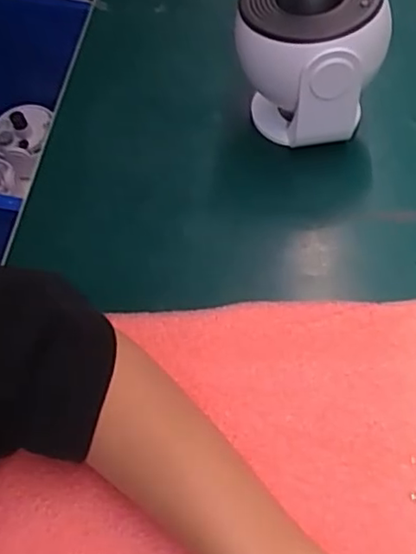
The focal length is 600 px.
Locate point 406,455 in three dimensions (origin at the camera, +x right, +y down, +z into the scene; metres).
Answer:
(0.113, 0.102, 0.332)

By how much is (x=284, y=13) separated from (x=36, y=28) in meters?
0.671

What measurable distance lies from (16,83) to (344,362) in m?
0.873

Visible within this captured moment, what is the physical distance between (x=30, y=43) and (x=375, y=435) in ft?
2.932

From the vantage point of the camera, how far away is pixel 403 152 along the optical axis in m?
0.502

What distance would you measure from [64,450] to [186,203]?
0.728 ft

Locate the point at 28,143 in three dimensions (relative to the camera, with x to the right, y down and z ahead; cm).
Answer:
(-30.7, -22.8, 106.8)

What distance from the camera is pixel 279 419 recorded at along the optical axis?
0.349 meters

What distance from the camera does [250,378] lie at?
36.3 cm

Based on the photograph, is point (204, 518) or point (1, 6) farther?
point (1, 6)

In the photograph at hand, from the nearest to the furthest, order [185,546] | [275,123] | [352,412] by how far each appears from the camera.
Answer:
[185,546] → [352,412] → [275,123]

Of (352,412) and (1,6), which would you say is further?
(1,6)

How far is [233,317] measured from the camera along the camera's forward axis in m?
0.394

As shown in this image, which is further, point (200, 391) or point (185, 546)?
point (200, 391)

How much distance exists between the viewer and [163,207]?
465mm

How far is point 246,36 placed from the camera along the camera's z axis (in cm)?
44.2

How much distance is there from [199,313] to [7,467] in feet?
0.476

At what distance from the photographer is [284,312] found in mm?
393

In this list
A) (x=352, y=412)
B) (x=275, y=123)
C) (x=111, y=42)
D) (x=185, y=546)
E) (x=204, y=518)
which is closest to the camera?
(x=204, y=518)

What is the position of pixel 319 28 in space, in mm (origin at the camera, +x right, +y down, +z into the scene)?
(77, -171, 416)

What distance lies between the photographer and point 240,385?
36.2 centimetres

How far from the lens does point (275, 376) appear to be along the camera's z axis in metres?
0.364

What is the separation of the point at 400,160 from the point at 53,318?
0.324 m
